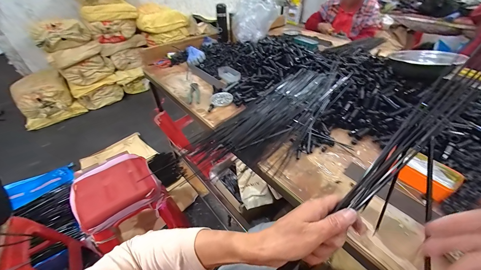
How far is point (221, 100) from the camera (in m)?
0.83
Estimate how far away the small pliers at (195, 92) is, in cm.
88.4
